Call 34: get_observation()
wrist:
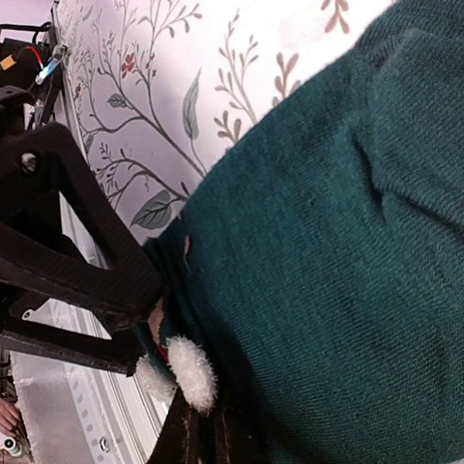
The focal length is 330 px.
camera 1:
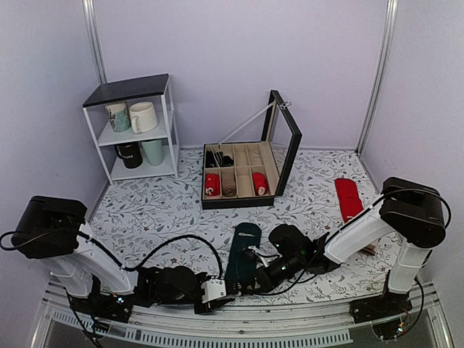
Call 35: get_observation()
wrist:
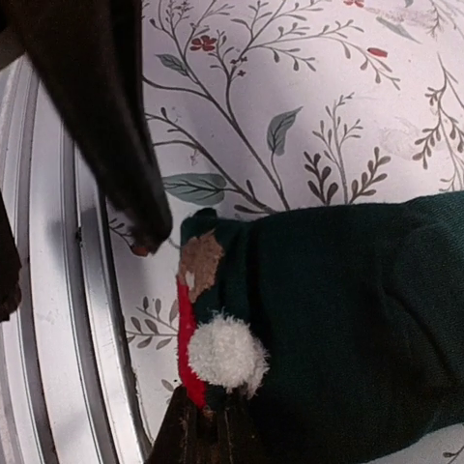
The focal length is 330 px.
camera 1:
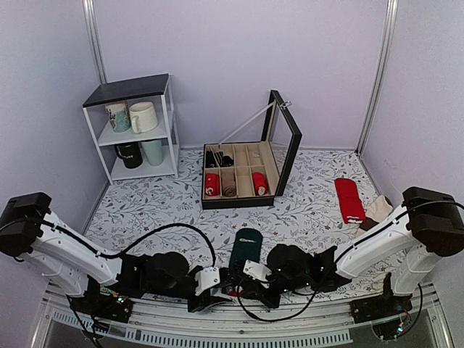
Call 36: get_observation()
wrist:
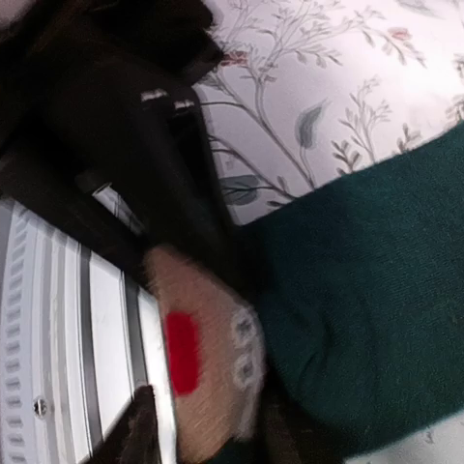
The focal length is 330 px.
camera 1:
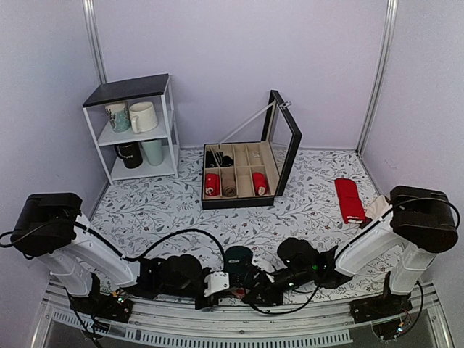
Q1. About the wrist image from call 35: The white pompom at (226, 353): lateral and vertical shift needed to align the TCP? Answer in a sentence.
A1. The move is 0.4 centimetres to the right and 2.7 centimetres up.

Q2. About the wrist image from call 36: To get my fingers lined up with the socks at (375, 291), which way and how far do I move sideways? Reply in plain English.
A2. 5.0 centimetres to the right to line up with the socks at (375, 291).

